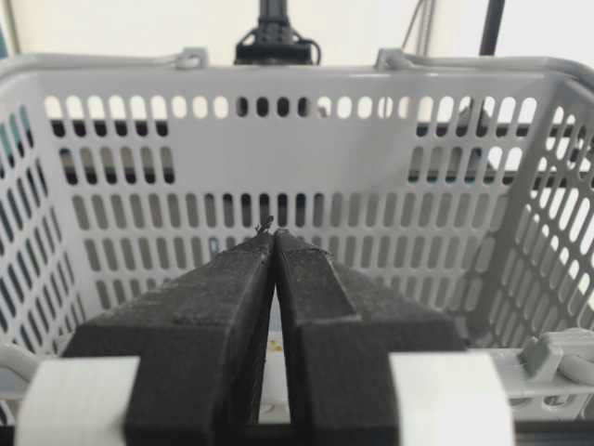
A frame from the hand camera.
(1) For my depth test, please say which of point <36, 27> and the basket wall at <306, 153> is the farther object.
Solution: Point <36, 27>.
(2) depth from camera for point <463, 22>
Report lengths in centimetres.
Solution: Point <463, 22> sits about 130.6 cm away.
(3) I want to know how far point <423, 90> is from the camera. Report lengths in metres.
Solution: Maybe 0.461 m.
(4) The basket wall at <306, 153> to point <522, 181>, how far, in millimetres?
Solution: Straight line: 190 mm.
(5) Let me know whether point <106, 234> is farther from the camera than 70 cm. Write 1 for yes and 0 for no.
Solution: 0
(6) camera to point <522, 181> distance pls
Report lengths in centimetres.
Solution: Estimated at 51.2 cm.
